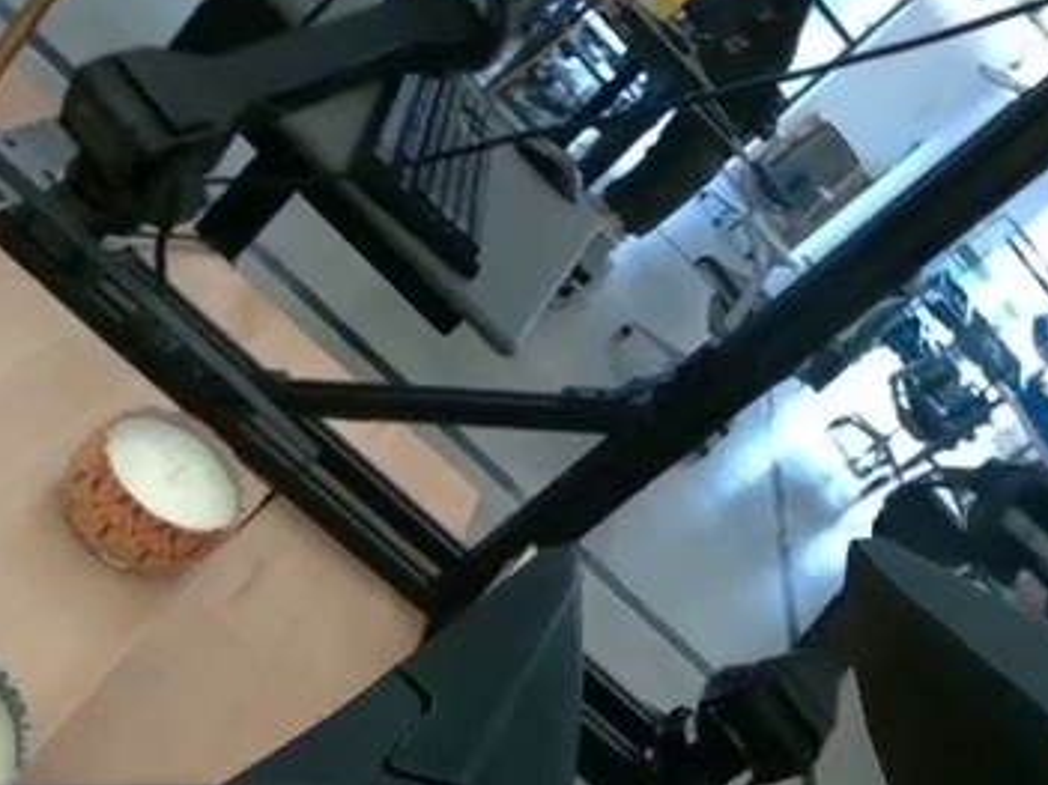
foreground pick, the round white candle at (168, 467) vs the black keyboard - The round white candle.
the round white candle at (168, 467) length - 57 mm.
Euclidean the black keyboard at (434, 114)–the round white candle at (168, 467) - 819 mm.
